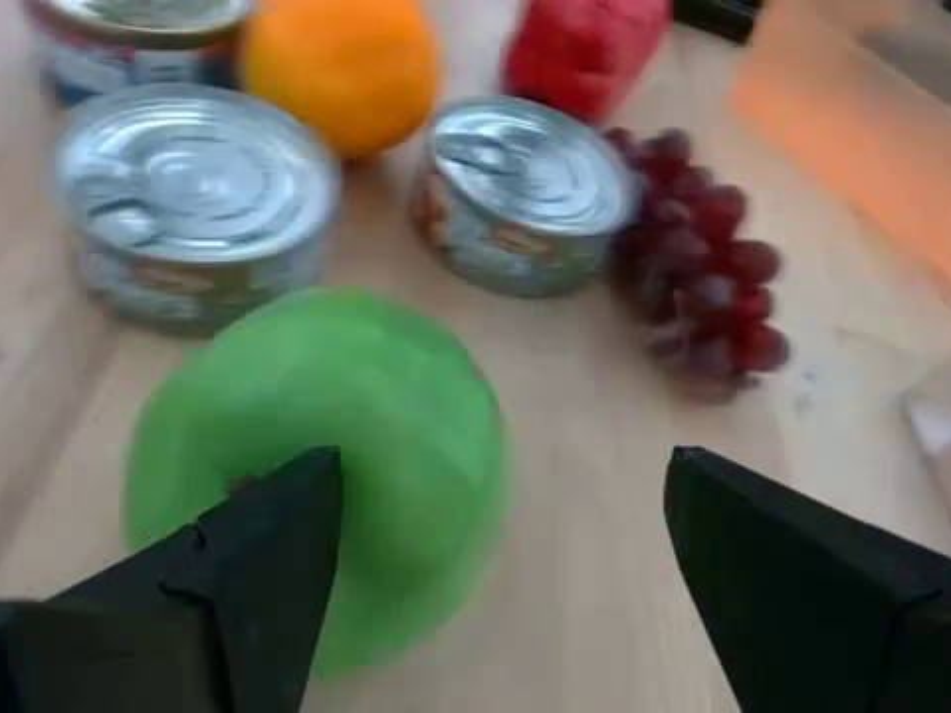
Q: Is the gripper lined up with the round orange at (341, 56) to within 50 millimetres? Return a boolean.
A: False
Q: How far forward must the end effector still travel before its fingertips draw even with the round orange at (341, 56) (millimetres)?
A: 152 millimetres
